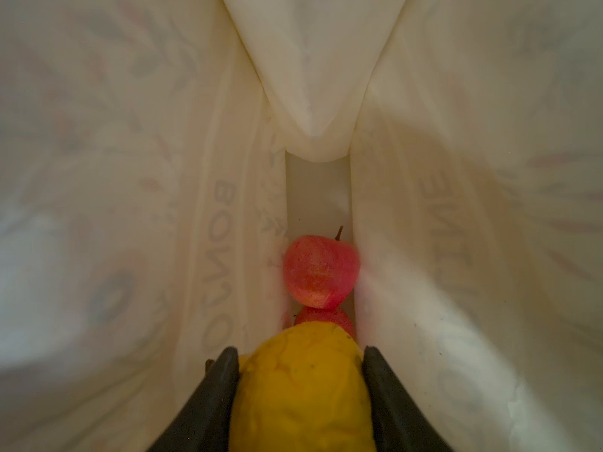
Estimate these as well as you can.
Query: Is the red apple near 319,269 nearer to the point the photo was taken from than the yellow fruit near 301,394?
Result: Nope.
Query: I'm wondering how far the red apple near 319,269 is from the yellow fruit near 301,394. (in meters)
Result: 0.117 m.
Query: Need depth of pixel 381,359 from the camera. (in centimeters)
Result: 8.5 cm.
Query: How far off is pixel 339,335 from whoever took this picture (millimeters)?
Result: 94 mm.
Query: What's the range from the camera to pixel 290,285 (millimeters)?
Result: 196 mm.
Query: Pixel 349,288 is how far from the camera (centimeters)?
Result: 19.6 cm.
